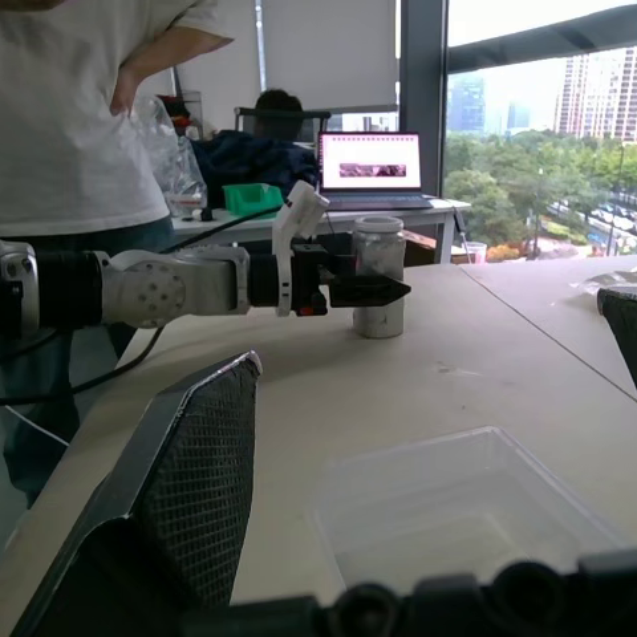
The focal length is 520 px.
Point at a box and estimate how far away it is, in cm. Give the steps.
Pixel: (461, 510)
Edge pixels: (317, 526), (570, 492)
Apparent span = √((570 - 317)² + (526 - 492)²) = 255 px
Actual span ≈ 13.6 cm
Distance from the camera = focal length × actual span / apparent span = 520 × 13.6 / 255 = 27.7 cm
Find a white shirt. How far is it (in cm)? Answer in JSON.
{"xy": [69, 106], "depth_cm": 100.8}
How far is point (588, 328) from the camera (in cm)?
54.0
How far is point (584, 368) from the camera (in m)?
0.457
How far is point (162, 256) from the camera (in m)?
0.415
